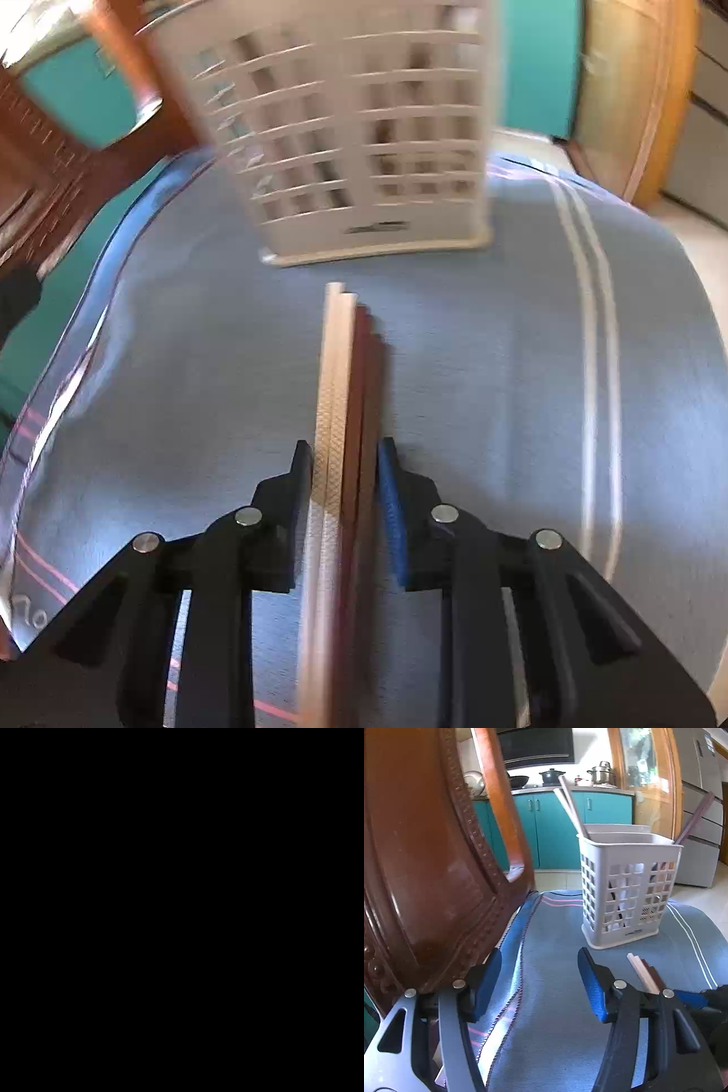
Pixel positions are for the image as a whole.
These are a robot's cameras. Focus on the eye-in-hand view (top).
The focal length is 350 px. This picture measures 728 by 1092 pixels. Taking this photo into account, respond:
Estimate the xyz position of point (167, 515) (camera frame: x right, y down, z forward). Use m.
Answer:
(-0.084, 0.066, 0.121)

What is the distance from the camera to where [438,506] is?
8.1 cm

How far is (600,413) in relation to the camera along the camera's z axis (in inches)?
4.61

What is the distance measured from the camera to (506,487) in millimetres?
112

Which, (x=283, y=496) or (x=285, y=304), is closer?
(x=283, y=496)

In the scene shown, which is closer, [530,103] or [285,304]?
[285,304]

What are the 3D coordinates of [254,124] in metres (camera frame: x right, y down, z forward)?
(-0.046, -0.102, 0.115)

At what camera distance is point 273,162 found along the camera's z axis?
0.441 feet

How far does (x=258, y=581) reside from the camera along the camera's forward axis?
6.3 centimetres

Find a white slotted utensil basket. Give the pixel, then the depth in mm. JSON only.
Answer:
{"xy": [352, 139], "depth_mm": 126}

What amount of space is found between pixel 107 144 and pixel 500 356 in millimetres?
275

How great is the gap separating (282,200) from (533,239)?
0.14m

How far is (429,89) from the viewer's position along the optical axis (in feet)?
0.34

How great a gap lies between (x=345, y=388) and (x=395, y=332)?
0.04 meters

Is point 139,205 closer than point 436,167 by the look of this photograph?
No

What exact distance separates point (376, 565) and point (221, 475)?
0.07 meters

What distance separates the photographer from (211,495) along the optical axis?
12.5 cm

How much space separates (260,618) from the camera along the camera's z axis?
0.10 meters
